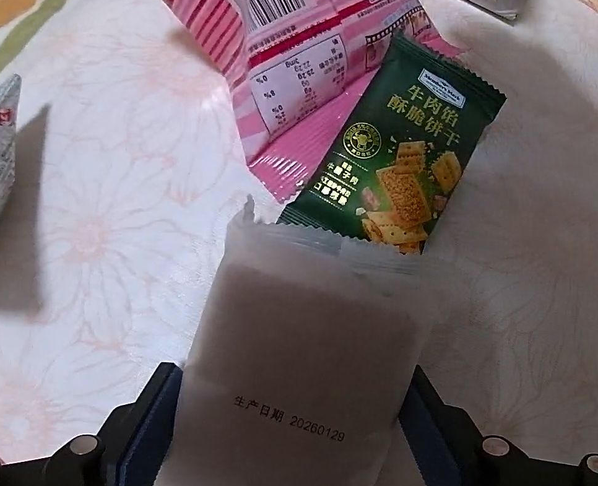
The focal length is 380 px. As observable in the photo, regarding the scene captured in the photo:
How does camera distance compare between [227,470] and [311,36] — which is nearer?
[227,470]

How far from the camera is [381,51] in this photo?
0.132 meters

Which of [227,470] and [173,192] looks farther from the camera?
[173,192]

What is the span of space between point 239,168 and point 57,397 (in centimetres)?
11.6

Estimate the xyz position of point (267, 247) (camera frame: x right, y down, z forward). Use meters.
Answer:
(-0.009, 0.001, 0.108)

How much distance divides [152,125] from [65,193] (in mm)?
49

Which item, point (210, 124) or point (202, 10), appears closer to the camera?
point (202, 10)

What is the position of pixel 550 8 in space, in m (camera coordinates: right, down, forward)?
(0.178, -0.171, 0.188)

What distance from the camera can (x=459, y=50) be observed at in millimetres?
166

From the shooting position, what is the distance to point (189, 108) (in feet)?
0.509

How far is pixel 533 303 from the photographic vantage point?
0.126 metres

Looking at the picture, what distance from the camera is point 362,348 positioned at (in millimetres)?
98

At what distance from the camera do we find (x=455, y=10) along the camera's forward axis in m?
0.178

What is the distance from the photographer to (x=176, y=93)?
0.158 metres

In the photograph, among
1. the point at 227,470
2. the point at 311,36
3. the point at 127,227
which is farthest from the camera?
the point at 127,227

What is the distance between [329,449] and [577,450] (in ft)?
0.369

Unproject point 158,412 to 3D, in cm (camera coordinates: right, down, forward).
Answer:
(-3.6, 4.3, 8.6)

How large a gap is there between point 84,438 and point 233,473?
0.042 meters

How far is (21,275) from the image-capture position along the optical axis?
5.20 inches

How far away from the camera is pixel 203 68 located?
0.534 ft

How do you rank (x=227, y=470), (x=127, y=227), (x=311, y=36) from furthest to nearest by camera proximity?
(x=127, y=227) > (x=311, y=36) > (x=227, y=470)

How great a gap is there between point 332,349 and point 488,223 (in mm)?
84

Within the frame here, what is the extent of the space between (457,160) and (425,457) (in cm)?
10.1
